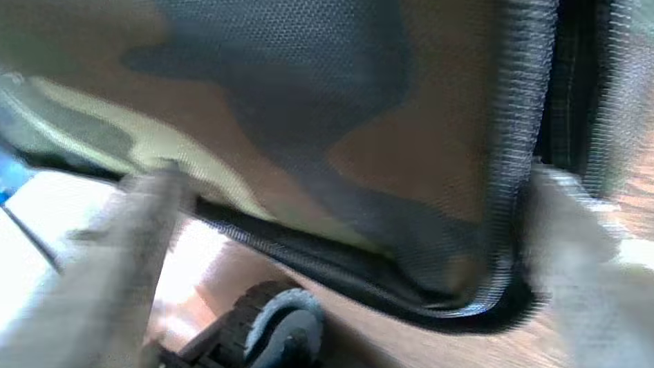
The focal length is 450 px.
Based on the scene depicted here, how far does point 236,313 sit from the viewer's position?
57.2 centimetres

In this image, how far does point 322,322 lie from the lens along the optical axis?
24.52 inches

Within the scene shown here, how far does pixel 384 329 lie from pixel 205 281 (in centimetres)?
42.7

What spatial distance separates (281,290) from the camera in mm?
595

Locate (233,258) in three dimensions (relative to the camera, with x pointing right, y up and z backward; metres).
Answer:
(-0.145, -0.115, -0.676)

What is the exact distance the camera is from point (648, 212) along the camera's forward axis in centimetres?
25.7

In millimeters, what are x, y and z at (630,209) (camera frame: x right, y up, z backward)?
(176, -15, -262)

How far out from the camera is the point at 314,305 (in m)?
0.604

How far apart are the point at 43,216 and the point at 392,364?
4.271 ft

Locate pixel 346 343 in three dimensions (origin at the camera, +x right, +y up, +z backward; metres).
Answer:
(0.027, -0.229, -0.630)

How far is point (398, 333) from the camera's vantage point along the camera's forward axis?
1.722ft

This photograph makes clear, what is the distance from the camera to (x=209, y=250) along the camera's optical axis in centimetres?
72.0

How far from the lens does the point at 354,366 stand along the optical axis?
0.586 meters

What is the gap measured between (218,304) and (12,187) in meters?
0.939

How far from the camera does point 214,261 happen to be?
2.430ft
